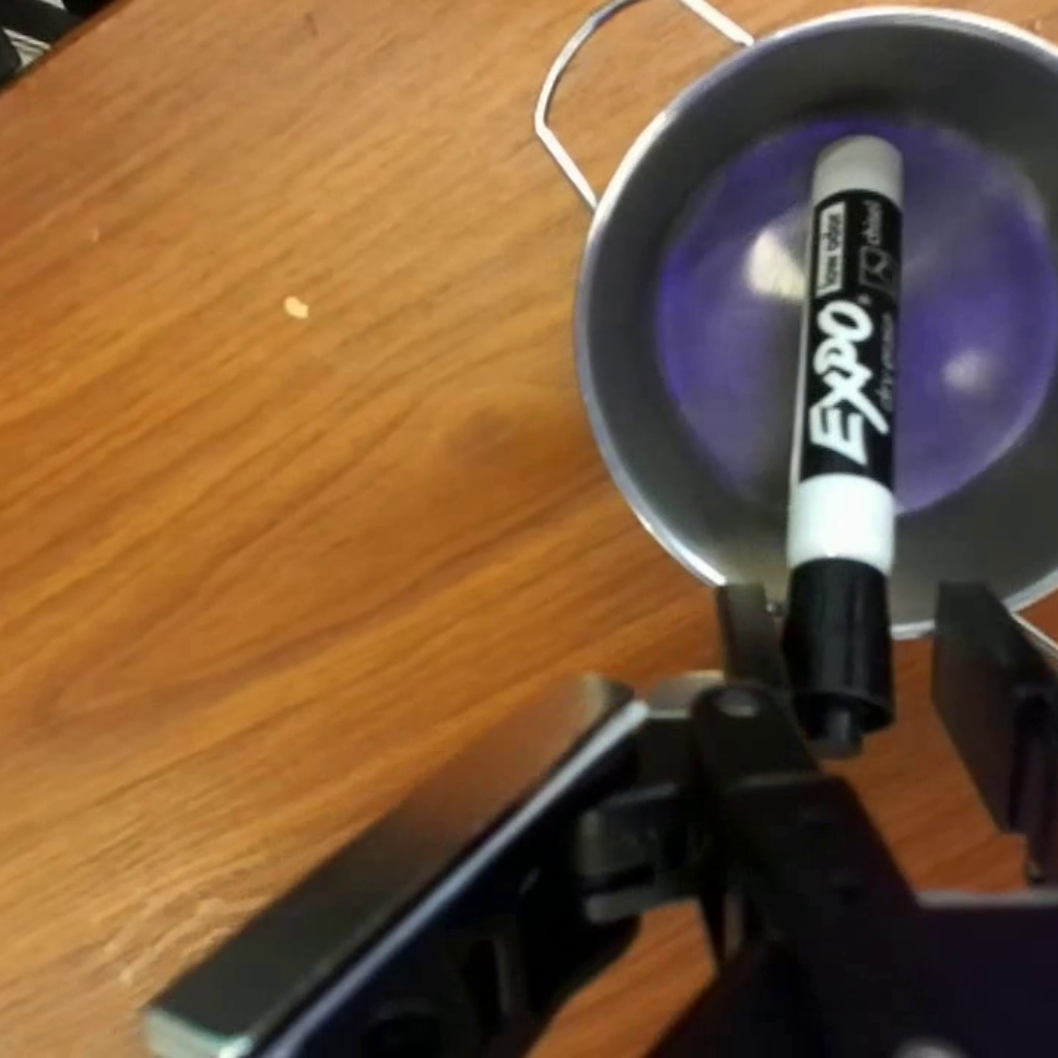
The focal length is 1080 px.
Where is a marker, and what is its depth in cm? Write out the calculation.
Position in the image: (839, 531)
Edges: (794, 444), (893, 446)
Size in the image = √((893 - 794)² + (446 - 444)²) = 99 px
Actual size ≈ 1.6 cm
Depth = focal length × actual size / size in the image = 1080 × 1.6 / 99 = 17.5 cm
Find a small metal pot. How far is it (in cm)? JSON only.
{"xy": [1055, 288], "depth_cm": 20.8}
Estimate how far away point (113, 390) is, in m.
0.26
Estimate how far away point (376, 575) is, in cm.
26.1
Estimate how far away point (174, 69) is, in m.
0.24
